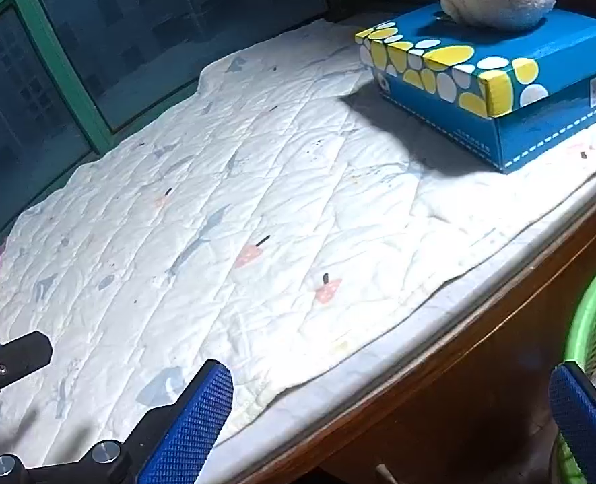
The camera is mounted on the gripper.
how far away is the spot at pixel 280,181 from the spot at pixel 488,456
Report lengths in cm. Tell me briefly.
The distance from the spot at pixel 488,456 to the spot at pixel 280,181 is 49.5 cm.
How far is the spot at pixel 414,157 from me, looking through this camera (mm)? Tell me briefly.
The depth of the spot at pixel 414,157 is 350 mm.
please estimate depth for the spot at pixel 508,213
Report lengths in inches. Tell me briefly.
From the lens, the spot at pixel 508,213 is about 10.3 in away.
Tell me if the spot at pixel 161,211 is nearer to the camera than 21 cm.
no
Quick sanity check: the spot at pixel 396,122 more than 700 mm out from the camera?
no
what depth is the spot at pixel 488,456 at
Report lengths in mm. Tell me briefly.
In this image, the depth of the spot at pixel 488,456 is roughly 517 mm.
